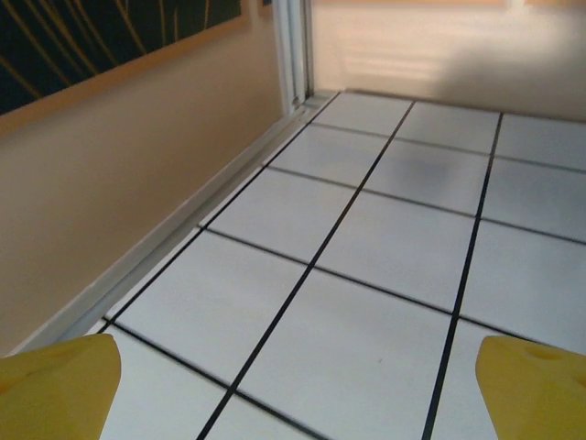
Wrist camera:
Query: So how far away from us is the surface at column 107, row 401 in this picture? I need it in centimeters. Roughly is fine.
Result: 9 cm
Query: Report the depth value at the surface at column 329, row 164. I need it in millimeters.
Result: 362 mm
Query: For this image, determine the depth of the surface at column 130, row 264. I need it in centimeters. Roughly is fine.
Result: 34 cm
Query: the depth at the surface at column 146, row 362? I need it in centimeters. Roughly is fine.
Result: 22 cm
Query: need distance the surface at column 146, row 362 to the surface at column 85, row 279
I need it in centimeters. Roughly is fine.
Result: 14 cm
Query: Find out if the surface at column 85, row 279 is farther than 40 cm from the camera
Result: Nope
